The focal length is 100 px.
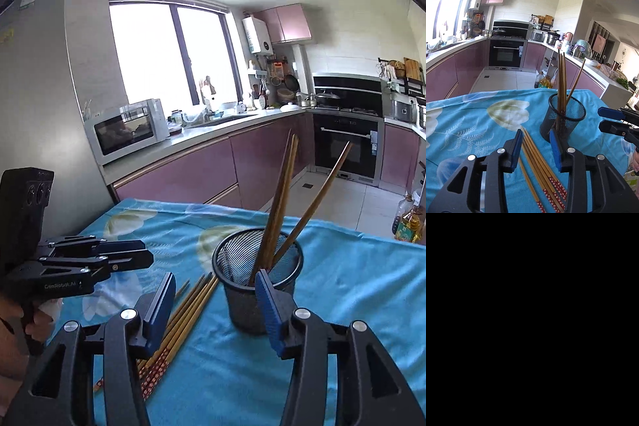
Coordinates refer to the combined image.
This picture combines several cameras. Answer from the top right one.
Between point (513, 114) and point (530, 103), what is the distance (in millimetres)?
78

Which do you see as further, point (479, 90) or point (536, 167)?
point (479, 90)

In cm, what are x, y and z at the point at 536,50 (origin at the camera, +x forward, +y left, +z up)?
(208.2, -9.6, 131.0)

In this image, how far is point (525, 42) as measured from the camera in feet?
6.262

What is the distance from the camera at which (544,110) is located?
0.328m

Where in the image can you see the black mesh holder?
[564, 118]

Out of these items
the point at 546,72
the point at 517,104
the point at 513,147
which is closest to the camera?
the point at 513,147

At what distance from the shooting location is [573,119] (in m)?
0.177

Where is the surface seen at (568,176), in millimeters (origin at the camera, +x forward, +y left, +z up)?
(175, -78, -157)

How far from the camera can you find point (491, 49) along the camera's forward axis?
187.4 centimetres

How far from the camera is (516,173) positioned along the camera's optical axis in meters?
0.168

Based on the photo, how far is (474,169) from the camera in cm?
5.3

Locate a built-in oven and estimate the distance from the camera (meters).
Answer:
[507,54], 2.043 meters

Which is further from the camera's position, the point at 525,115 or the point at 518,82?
the point at 518,82

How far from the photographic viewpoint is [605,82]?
59.1cm

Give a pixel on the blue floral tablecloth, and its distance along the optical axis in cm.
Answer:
(461, 128), 20.9 cm

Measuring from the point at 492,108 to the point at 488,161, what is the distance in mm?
240

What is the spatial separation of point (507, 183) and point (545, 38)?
2.612 metres

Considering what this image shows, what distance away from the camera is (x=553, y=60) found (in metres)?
1.586

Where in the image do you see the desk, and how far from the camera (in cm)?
(592, 98), 47.4 cm

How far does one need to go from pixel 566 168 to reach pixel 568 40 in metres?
1.915
